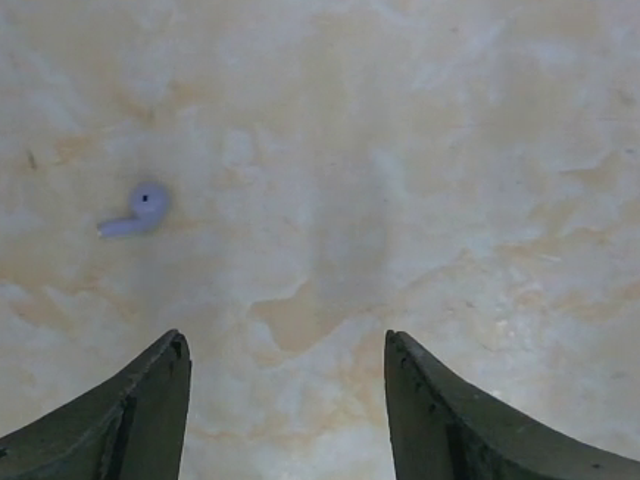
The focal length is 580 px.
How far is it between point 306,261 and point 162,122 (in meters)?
0.087

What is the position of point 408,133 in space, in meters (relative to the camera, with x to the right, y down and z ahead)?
(0.039, -0.047, 0.259)

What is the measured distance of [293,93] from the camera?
0.838 feet

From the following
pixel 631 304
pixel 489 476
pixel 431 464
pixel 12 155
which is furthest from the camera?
pixel 631 304

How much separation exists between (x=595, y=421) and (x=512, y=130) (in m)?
0.138

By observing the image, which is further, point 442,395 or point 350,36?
point 350,36

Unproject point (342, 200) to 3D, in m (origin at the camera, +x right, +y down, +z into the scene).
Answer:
(0.009, -0.017, 0.256)

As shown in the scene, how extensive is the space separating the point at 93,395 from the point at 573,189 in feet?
0.759

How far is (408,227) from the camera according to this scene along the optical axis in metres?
0.259

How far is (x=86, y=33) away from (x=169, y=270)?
4.30 inches

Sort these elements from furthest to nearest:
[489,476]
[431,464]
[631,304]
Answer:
1. [631,304]
2. [431,464]
3. [489,476]

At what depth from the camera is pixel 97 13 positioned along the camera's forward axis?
0.249m

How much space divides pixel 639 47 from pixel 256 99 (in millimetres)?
172

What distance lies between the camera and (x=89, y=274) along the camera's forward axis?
0.247m

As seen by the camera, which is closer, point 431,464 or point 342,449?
point 431,464

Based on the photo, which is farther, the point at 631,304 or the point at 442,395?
the point at 631,304

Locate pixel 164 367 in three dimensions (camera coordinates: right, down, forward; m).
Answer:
(-0.032, 0.026, 0.116)

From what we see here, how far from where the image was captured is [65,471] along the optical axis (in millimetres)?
65

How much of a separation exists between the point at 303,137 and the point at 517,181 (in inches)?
3.82

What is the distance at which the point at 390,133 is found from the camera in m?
0.258

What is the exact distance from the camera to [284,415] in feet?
0.830

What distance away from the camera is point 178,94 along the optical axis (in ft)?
0.824

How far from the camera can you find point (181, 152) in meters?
0.251
